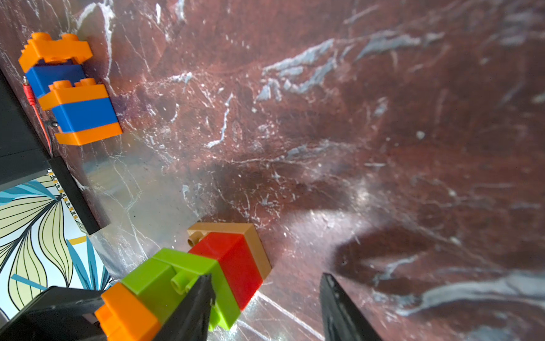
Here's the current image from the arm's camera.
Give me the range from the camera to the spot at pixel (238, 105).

10 centimetres

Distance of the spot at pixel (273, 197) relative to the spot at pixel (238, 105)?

5 centimetres

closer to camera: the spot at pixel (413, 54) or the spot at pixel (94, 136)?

the spot at pixel (413, 54)

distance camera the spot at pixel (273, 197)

11 centimetres

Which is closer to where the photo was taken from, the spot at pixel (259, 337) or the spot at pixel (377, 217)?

the spot at pixel (377, 217)

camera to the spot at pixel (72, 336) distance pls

14 centimetres

